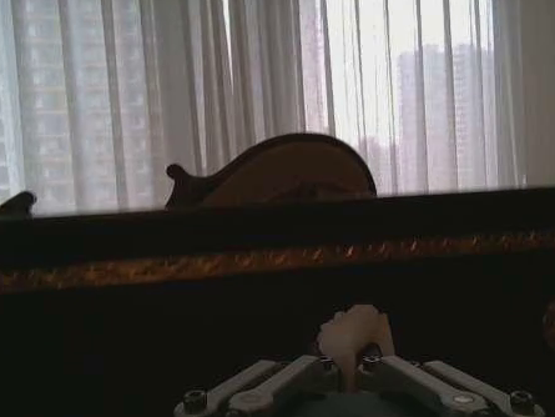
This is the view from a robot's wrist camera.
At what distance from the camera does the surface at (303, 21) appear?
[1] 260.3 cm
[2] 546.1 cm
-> 1
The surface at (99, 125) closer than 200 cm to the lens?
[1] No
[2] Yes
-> 1
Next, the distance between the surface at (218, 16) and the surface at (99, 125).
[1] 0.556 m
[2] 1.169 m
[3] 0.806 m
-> 3
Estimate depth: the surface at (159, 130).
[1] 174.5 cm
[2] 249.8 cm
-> 2
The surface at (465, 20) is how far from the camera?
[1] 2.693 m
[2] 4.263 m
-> 1
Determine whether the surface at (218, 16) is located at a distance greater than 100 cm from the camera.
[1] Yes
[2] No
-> 1
